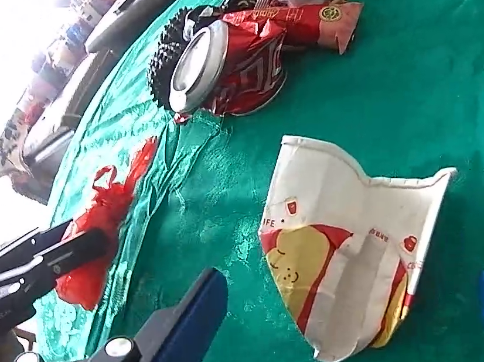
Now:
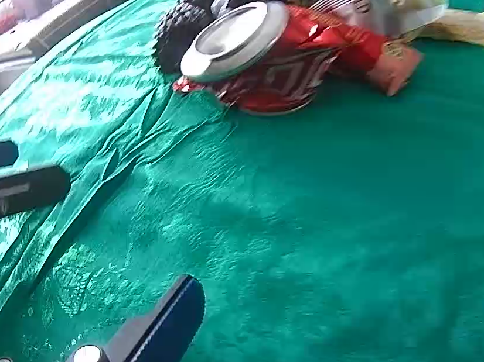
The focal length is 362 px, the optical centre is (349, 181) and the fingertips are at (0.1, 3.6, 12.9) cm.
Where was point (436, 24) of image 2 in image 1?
out of view
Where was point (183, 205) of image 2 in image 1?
[208, 211]
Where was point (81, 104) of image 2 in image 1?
[118, 161]
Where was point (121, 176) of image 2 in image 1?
[161, 206]
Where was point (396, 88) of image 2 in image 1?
[344, 44]
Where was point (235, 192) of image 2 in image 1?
[241, 186]
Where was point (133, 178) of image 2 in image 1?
[170, 204]
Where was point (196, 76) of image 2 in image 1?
[182, 110]
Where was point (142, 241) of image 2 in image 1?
[187, 251]
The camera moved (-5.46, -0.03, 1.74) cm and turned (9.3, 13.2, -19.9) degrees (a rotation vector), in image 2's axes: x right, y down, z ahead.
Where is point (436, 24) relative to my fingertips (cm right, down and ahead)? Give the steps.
In image 1: out of view, so can't triangulate
Estimated depth ≈ 24.3 cm
Right of the camera ≈ 6.4 cm
Down from the camera ≈ -11.6 cm
From the fingertips = (right, down, depth) - fingertips = (6.4, -11.6, 24.3) - (0.1, 3.6, 12.9) = (6.3, -15.2, 11.4) cm
Between the fingers? no
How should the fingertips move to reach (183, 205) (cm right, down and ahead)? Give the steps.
In image 1: (208, 211)
Lens distortion: noticeable, but triangulation still works here
Corrected for the turn = (208, 211) rotated by (-9.3, -13.2, 19.9) degrees = (85, 205)
Parallax in x = 85 - 183 = -98 px
Pixels from centre = 85 - 349 = -264 px
Depth = (focal length · move right - pixels from centre · move ahead) / parallax = (362 · (-5.46) - (-264) · 1.74) / (-98) = (-1976.52 - (-459.36)) / (-98) = -1517.16 / (-98) = 15.5 cm
Right of the camera ≈ -7.7 cm
Down from the camera ≈ 1.1 cm
From the fingertips = (right, down, depth) - fingertips = (-7.7, 1.1, 15.5) - (0.1, 3.6, 12.9) = (-7.8, -2.5, 2.6) cm
Between the fingers? no
